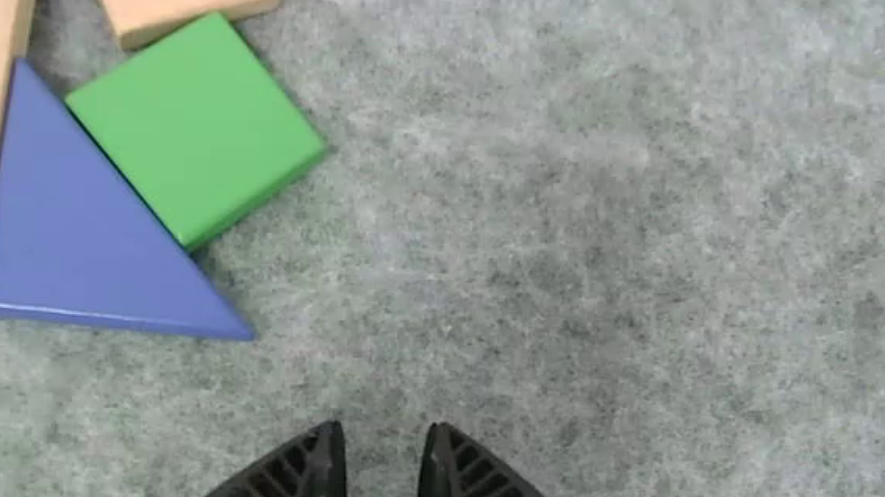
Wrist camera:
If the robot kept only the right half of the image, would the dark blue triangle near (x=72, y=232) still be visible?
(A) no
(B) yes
(A)
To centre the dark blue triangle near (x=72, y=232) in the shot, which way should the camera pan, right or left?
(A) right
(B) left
(B)
